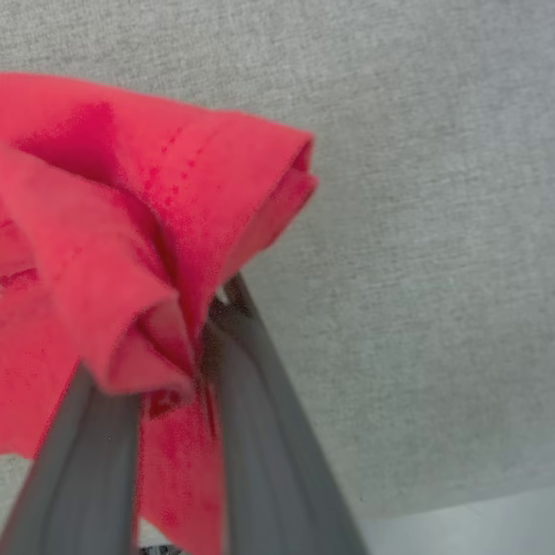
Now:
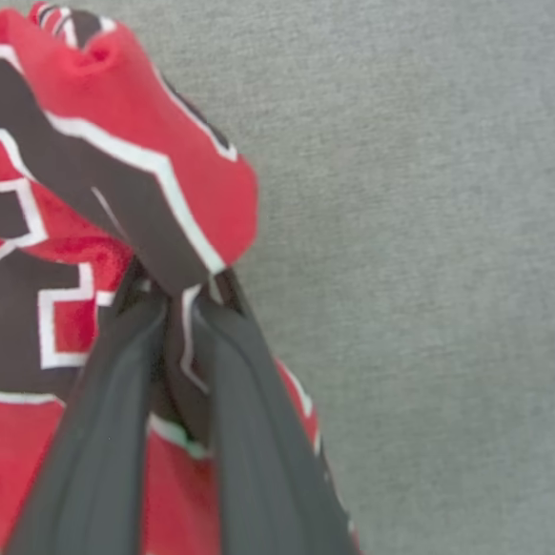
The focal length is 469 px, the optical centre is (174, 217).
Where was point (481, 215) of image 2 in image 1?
[508, 28]
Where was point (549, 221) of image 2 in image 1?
out of view
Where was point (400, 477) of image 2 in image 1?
[419, 316]
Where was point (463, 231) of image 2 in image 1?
[488, 46]
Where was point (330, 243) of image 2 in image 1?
[336, 67]
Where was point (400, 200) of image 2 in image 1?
[414, 16]
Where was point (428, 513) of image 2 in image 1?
[450, 354]
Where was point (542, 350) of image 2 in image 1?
out of view
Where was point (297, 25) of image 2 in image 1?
out of view
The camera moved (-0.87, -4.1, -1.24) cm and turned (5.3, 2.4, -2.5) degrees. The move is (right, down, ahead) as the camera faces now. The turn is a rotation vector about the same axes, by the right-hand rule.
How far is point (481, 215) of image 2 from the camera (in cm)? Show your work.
In image 1: (508, 28)
Lens distortion: too large to triangulate
Estimated depth ≈ 16.8 cm
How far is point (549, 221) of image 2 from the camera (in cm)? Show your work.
In image 1: out of view, so can't triangulate
Estimated depth ≈ 16.6 cm
